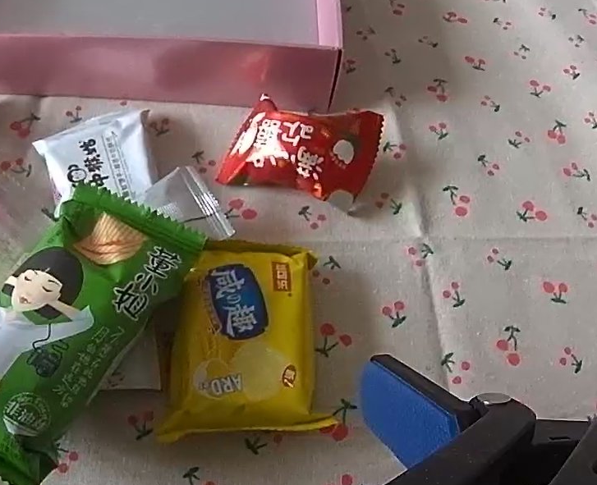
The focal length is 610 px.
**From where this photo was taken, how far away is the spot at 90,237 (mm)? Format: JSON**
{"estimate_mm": 217}

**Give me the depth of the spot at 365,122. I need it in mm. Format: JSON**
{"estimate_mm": 285}

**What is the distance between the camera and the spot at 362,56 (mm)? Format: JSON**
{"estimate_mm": 352}

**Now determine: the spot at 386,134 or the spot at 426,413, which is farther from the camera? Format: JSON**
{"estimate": "spot at 386,134"}

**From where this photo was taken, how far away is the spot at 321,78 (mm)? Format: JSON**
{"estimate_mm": 306}

